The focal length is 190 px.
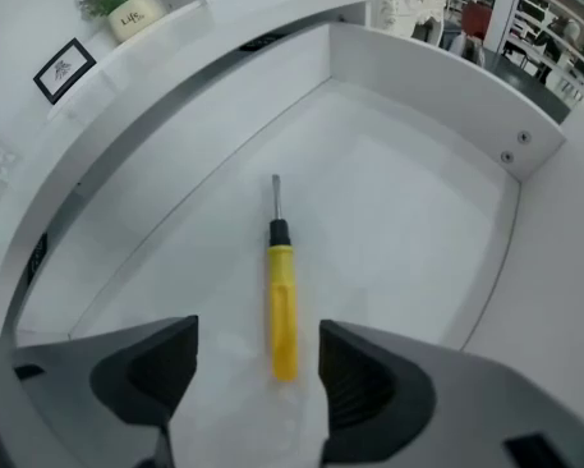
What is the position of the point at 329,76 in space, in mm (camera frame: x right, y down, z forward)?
(62, -229, 236)

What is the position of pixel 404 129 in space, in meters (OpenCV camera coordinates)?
(0.132, -0.116, 0.194)

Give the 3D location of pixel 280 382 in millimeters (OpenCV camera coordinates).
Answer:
(-5, 113, 128)

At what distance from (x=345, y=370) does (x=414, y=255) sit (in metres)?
0.120

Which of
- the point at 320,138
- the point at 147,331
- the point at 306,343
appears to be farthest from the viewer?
the point at 320,138

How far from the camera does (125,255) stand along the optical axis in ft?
0.552

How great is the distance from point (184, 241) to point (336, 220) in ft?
0.481

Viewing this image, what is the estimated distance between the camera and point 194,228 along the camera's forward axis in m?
0.177

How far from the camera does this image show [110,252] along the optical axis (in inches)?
5.96

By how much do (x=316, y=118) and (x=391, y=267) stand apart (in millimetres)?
182

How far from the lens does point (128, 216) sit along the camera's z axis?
5.88 inches

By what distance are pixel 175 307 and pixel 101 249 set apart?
4.05 inches

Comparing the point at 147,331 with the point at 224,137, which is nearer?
the point at 147,331

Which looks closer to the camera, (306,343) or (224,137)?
(306,343)

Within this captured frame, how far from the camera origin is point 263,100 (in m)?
0.189

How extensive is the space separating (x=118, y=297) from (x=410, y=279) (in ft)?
0.945

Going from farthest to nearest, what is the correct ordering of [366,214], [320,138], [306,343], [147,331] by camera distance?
[320,138]
[366,214]
[306,343]
[147,331]

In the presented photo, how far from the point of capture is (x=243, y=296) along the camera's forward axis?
152mm

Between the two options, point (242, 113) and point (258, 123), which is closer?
point (242, 113)

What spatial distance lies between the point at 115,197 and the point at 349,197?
21.5 centimetres

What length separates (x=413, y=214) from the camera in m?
0.162

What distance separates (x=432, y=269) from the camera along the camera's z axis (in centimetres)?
14.5

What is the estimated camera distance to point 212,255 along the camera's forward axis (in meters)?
0.167
